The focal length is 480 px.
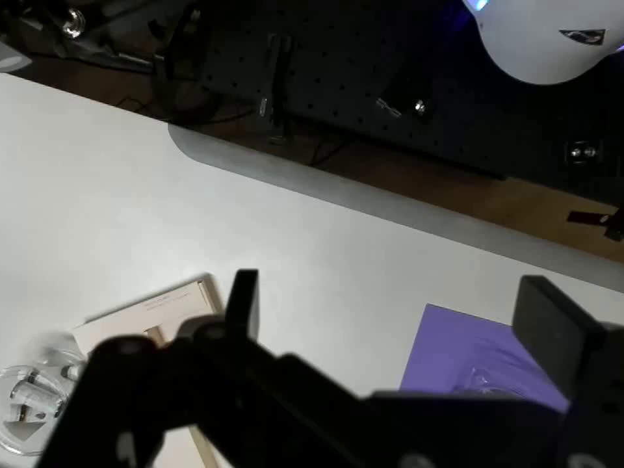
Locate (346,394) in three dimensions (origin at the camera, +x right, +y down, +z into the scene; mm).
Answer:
(6, 30, 88)

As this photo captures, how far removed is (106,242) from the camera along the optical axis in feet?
2.004

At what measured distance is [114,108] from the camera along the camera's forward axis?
0.587 m

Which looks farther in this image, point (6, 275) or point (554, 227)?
point (554, 227)

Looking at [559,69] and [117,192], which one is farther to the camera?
[117,192]

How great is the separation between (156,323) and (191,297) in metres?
0.060

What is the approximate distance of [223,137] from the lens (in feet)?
2.088

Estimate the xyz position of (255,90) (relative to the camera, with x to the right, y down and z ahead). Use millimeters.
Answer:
(-67, -170, 561)

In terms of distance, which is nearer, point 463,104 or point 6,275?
point 463,104

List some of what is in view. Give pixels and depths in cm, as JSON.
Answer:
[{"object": "white housing", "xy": [563, 39], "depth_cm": 39.6}, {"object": "counter", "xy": [330, 273], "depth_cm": 61.0}]

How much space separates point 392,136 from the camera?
55.5 cm

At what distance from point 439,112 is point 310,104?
0.147 metres

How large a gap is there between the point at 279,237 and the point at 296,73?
0.653 feet

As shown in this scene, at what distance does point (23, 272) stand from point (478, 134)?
0.596 metres

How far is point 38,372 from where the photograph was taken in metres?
0.586

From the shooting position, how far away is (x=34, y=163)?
600 millimetres

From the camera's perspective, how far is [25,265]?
619 mm

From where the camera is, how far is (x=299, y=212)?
0.599 metres
